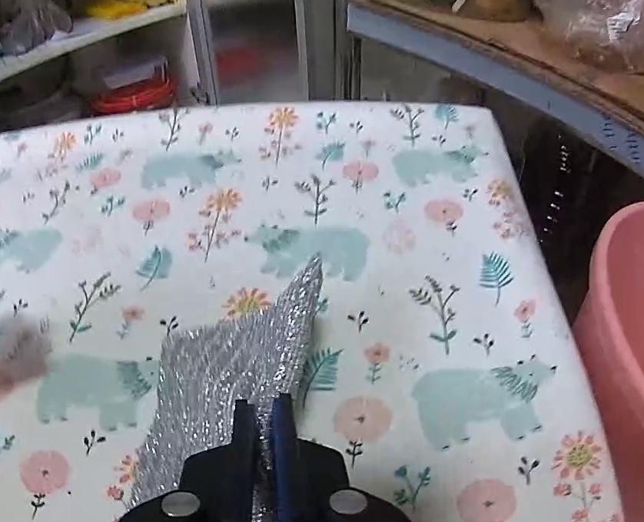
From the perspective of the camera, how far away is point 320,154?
31.1 centimetres

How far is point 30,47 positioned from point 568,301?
3.637ft

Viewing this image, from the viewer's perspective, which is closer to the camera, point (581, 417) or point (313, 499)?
point (313, 499)

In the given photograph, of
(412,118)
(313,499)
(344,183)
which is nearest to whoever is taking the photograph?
(313,499)

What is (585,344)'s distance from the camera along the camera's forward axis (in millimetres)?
215

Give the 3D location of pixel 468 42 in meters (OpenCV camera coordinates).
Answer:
(0.151, -0.218, 0.422)

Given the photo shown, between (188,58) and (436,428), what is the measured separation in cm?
103.2

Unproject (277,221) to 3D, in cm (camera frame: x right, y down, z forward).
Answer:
(-2.5, -2.2, 26.4)

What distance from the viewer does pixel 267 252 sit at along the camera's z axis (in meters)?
0.247

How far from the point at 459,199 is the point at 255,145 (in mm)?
141

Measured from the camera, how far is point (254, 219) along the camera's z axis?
0.266m

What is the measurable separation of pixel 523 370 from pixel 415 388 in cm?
5.1

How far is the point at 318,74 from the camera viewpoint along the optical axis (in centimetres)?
66.4

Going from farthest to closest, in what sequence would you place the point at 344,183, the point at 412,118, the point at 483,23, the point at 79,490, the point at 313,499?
the point at 483,23
the point at 412,118
the point at 344,183
the point at 79,490
the point at 313,499

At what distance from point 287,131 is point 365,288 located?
14.8cm

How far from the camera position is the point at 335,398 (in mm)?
187

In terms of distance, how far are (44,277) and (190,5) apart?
0.810 m

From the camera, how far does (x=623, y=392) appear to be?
178mm

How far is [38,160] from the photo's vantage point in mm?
318

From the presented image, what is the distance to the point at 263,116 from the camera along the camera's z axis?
0.332 meters

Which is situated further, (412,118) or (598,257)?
(412,118)

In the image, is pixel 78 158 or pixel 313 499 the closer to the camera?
pixel 313 499

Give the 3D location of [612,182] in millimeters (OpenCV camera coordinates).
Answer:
(435, -121, 601)
